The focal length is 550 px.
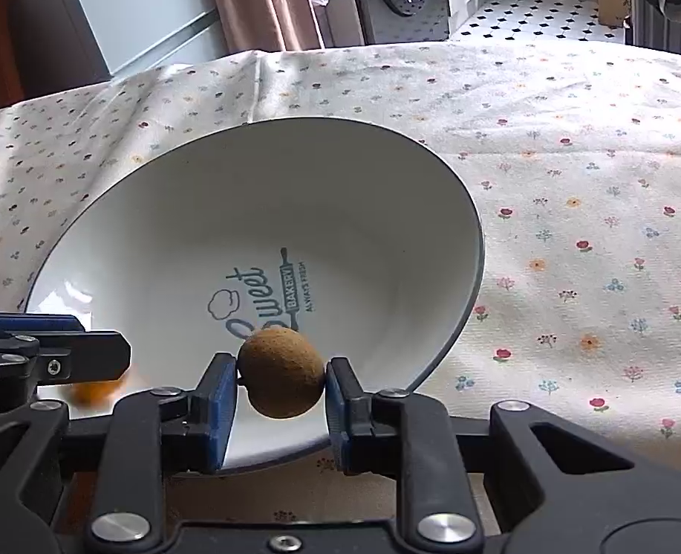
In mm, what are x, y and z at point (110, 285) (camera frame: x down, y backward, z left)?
(5, -268, 118)

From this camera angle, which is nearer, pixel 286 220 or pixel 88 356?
pixel 88 356

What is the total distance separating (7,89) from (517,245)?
1.042m

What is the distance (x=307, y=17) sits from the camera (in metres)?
1.275

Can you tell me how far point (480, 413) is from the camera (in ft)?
0.652

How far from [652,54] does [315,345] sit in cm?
36.2

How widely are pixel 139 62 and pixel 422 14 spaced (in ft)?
3.986

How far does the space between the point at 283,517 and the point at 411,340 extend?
81mm

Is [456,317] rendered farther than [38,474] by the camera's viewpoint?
Yes

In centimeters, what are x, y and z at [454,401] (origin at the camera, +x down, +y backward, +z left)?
(4.7, -20.5, -4.4)

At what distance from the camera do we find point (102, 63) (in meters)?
0.950

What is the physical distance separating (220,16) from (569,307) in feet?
3.837

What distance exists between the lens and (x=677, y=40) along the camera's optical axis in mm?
902

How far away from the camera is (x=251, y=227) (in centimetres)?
29.3

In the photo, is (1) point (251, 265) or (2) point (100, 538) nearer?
(2) point (100, 538)

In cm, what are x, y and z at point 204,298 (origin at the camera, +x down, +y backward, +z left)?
(1.1, -26.4, 6.6)

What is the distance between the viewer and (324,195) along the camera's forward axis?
0.945 feet

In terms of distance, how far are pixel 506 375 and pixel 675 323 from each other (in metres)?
0.081

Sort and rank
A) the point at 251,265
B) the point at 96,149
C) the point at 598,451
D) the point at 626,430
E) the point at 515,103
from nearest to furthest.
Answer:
1. the point at 598,451
2. the point at 626,430
3. the point at 251,265
4. the point at 515,103
5. the point at 96,149

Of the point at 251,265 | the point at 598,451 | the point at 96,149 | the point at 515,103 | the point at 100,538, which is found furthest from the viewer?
the point at 96,149

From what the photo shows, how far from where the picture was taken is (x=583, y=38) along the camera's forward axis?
1.946 metres

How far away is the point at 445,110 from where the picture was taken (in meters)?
0.353

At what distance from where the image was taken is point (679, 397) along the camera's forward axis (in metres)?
0.183
